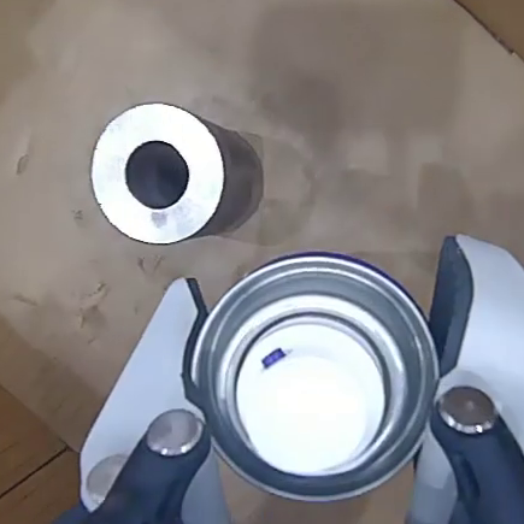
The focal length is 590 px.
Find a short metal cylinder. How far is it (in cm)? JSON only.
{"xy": [171, 187], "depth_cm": 16.8}
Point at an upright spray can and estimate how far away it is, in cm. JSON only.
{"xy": [310, 381], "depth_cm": 9.2}
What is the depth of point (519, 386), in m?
0.091
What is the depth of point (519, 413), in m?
0.088
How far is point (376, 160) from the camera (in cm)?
20.5
